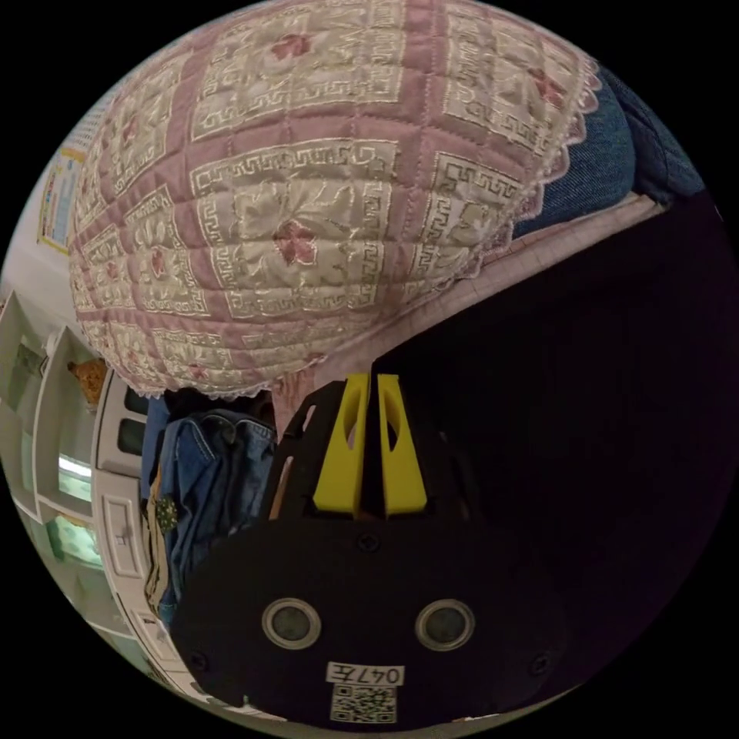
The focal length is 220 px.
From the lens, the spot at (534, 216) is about 0.179 metres away.
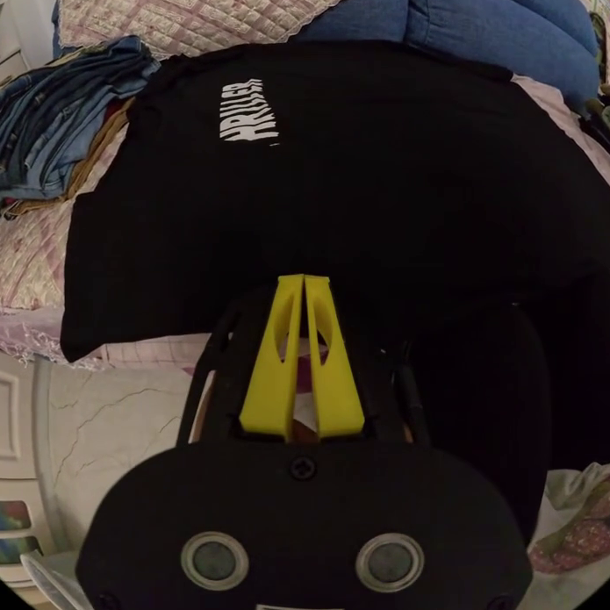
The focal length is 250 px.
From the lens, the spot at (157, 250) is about 0.335 metres away.
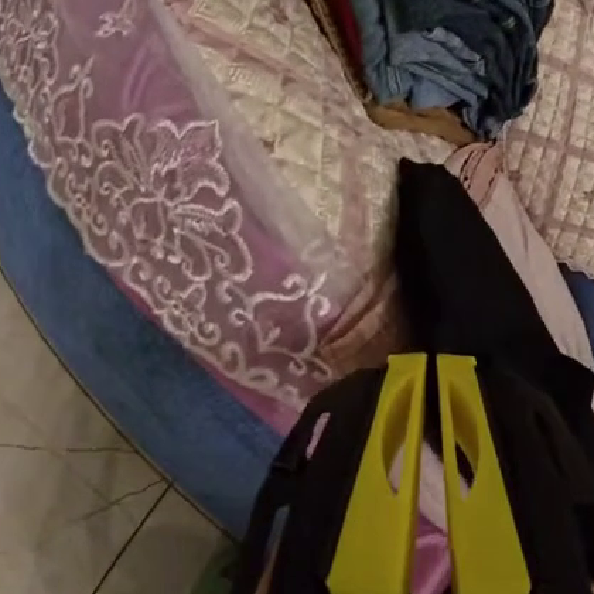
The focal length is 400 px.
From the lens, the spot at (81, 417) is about 1.025 metres away.
